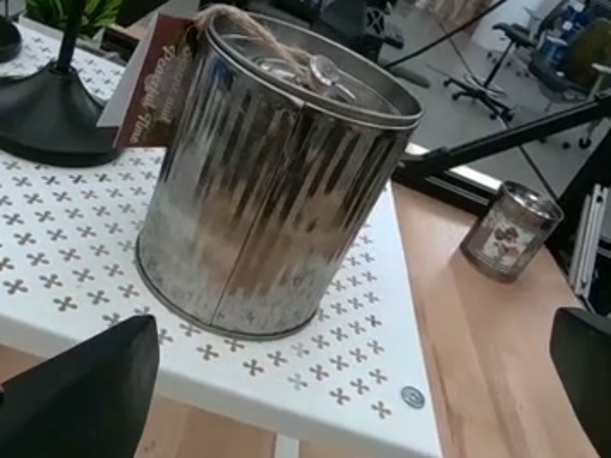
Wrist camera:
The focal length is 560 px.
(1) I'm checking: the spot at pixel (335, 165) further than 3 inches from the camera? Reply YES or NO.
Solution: YES
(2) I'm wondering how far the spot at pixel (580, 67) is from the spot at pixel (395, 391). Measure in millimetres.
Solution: Roughly 4738 millimetres.
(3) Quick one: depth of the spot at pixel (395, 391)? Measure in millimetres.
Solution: Looks like 206 millimetres.
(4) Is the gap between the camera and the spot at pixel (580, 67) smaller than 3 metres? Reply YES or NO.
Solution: NO
